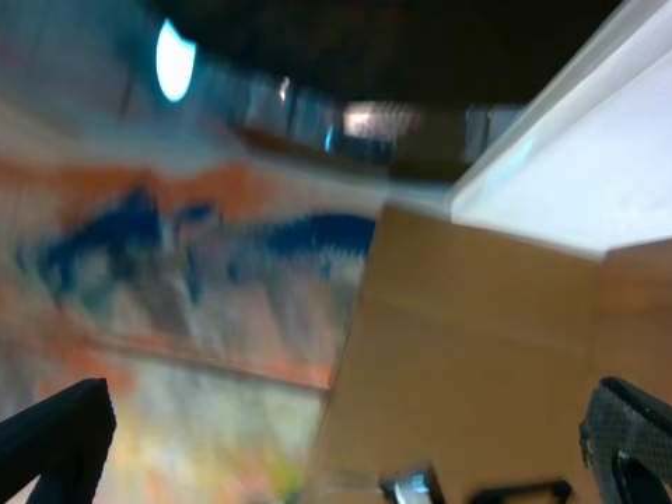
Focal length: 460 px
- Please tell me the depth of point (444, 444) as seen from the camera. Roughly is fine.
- In this image, the depth of point (444, 444) is roughly 40 in.
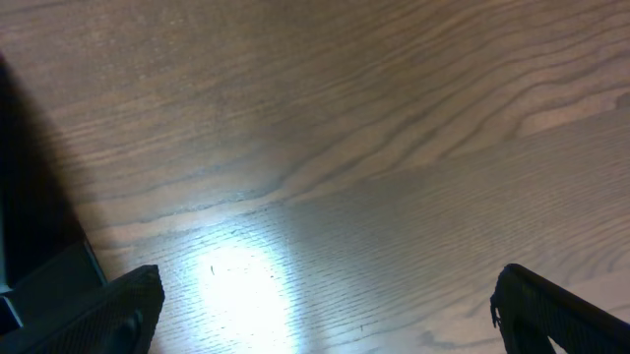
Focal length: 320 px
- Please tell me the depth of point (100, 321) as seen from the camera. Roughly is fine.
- In this image, the depth of point (100, 321) is roughly 3 in.
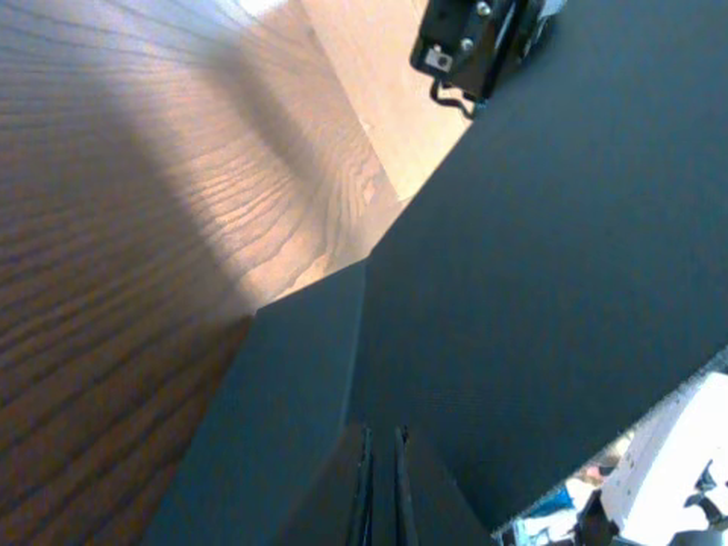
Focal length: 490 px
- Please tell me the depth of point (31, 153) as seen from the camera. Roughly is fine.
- In this image, the depth of point (31, 153) is roughly 8 in.
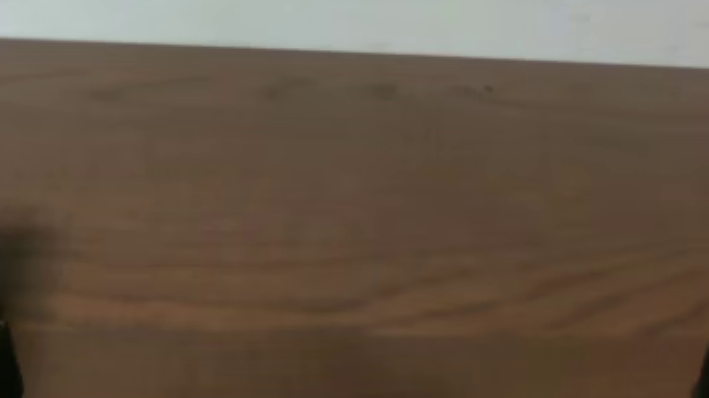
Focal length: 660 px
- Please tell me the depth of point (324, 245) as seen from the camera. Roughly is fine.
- In this image, the depth of point (324, 245) is roughly 15 in.
